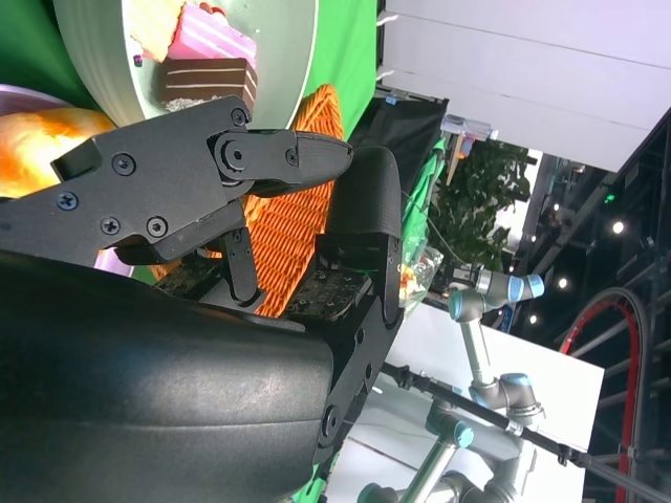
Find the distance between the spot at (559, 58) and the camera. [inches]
The spot at (559, 58) sits about 90.6 inches away.
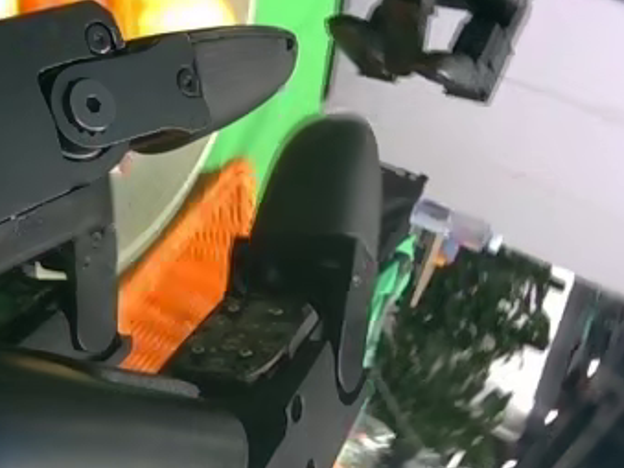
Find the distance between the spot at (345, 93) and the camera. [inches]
The spot at (345, 93) sits about 116.8 inches away.
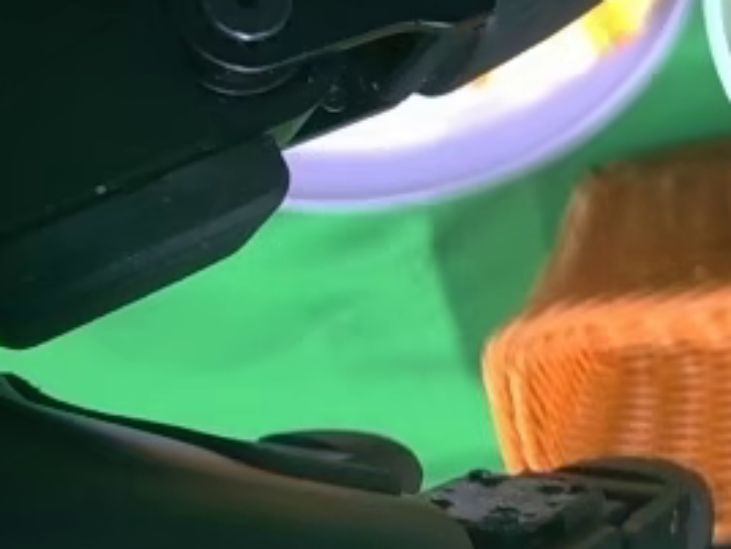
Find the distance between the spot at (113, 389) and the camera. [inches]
The spot at (113, 389) sits about 19.2 inches away.
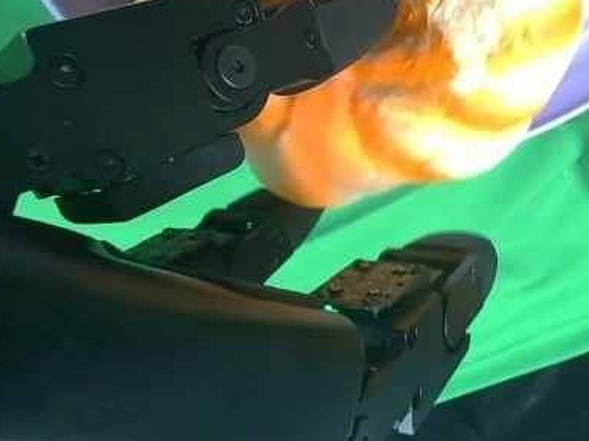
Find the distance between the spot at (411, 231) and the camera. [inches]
The spot at (411, 231) sits about 10.4 inches away.
